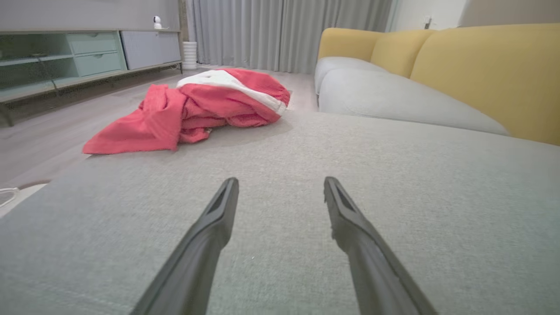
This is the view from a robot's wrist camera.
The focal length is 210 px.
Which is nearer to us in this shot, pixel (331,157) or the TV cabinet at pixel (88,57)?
pixel (331,157)

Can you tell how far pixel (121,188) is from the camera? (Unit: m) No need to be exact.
approximately 0.23 metres

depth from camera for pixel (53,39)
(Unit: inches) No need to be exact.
approximately 53 inches

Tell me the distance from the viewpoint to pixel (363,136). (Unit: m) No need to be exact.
approximately 0.36 metres

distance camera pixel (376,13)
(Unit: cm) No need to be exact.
approximately 311 centimetres

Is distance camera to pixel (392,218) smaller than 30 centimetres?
yes

